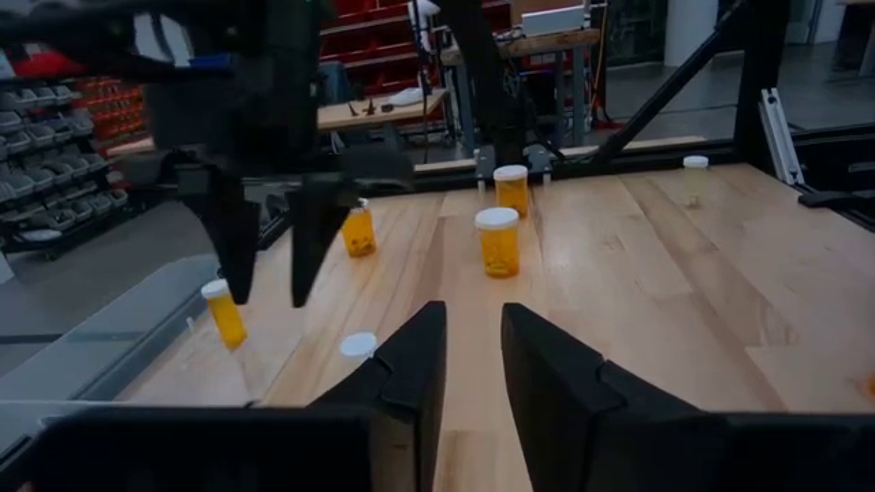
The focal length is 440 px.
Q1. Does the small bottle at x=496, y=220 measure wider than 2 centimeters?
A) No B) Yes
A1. B

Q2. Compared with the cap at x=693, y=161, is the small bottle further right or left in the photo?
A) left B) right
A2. A

